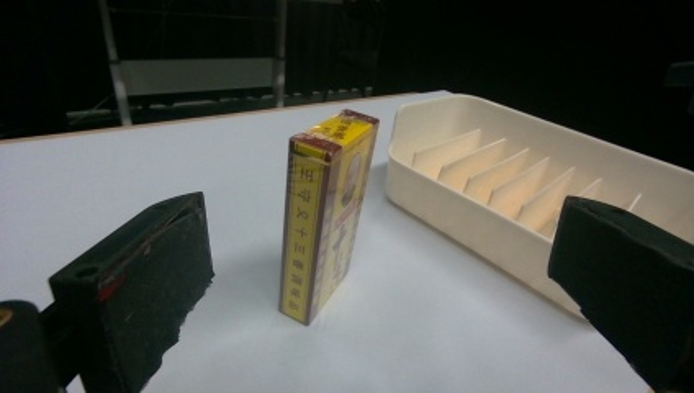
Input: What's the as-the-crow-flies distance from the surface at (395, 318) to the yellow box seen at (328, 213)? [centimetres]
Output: roughly 9.9 cm
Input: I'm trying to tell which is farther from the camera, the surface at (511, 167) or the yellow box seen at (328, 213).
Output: The surface at (511, 167), by depth.
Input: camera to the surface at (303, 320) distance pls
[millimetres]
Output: That's 220 mm.
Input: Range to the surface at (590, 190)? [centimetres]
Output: Estimated at 31.2 cm.
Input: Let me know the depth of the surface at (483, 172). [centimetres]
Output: About 30.4 cm.
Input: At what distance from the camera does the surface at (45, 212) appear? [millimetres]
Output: It's roughly 274 mm from the lens.
